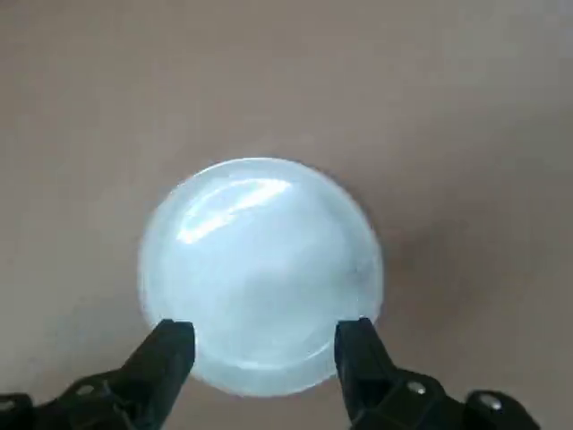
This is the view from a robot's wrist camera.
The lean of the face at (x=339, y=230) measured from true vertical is 84°.
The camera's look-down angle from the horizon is 83°.
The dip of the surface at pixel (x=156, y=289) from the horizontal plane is 27°.
